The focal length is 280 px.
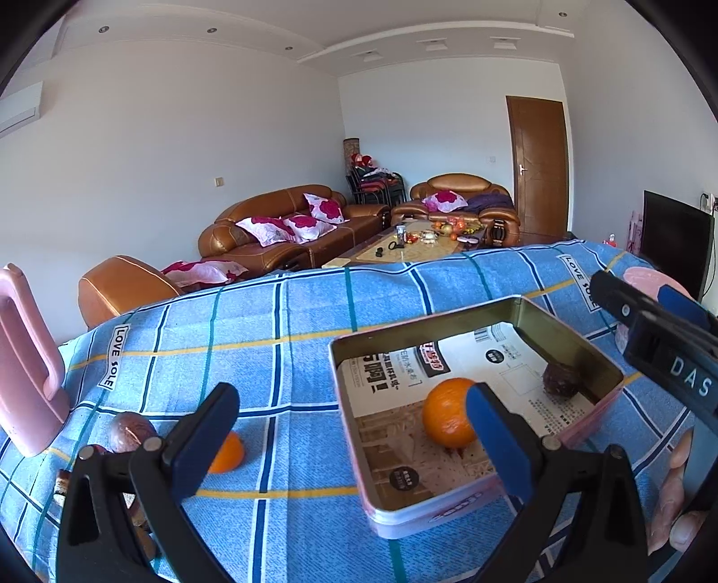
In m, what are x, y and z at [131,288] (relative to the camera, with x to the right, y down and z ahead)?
(-0.832, -0.071, 0.795)

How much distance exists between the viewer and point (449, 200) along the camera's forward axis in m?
2.96

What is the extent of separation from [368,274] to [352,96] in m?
4.67

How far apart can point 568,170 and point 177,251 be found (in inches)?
191.93

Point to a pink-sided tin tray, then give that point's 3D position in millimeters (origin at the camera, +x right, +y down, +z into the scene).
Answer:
(448, 482), at (61, 109, 138)

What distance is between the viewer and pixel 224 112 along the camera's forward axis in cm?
204.6

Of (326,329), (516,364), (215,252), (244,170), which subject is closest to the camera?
(516,364)

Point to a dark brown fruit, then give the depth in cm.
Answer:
(558,381), 15.9 cm

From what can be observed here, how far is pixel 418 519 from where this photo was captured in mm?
98

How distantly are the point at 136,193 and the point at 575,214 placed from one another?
16.702ft

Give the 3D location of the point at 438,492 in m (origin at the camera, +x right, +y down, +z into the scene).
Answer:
(0.053, 0.113, 0.133)

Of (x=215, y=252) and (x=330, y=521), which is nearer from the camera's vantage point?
(x=330, y=521)

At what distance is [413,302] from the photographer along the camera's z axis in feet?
0.91

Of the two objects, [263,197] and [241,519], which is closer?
[241,519]

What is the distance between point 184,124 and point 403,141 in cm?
306.8

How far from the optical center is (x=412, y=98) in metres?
3.18

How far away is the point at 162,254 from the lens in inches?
73.51

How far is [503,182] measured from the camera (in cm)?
319.6

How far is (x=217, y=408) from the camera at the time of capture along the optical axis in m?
0.09
